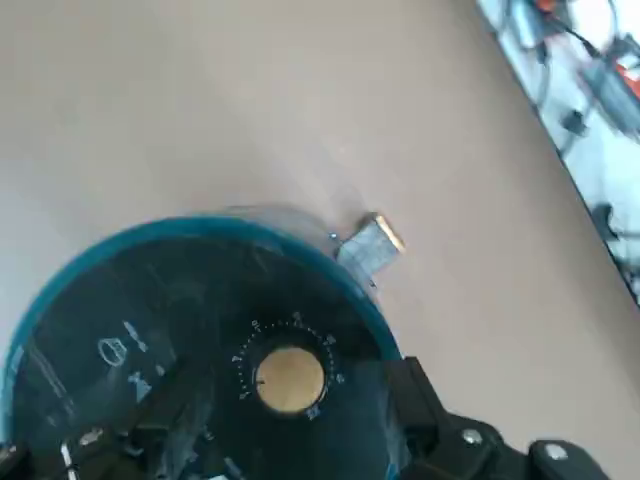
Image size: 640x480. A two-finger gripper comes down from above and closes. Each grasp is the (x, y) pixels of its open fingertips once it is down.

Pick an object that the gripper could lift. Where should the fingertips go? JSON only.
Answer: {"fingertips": [[227, 354], [348, 377]]}

